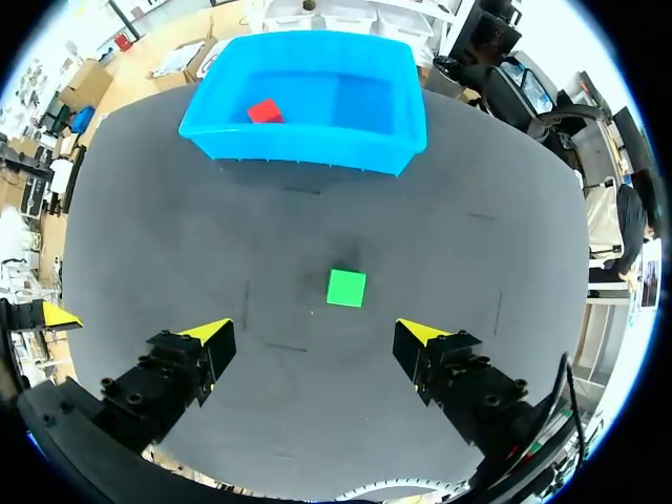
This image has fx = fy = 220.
- the green cube seen at (x=347, y=287) grip opening: 30 mm
- the red cube seen at (x=265, y=110) → the blue plastic box seen at (x=306, y=147) length: 71 mm
- depth to the green cube seen at (x=347, y=287): 180 mm
- camera depth of the red cube seen at (x=265, y=110): 198 mm
